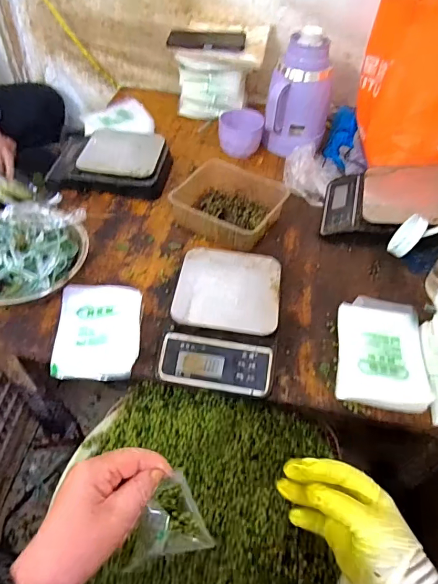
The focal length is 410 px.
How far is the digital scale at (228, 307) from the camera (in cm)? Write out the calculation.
Edges: (234, 251), (211, 389)
Real size ≈ 20.0 cm
Apparent size = √((234 − 211)² + (389 − 251)²) = 140 px
Depth = focal length × real size / apparent size = 410 × 20.0 / 140 = 58.6 cm
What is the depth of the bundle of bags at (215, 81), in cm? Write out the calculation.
Edges: (179, 86), (245, 86)
Real size ≈ 15.1 cm
Apparent size = 245 − 179 = 66 px
Depth = focal length × real size / apparent size = 410 × 15.1 / 66 = 93.8 cm
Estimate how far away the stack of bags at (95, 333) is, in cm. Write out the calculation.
Edges: (97, 285), (97, 381)
Real size ≈ 13.4 cm
Apparent size = 381 − 285 = 96 px
Depth = focal length × real size / apparent size = 410 × 13.4 / 96 = 57.2 cm
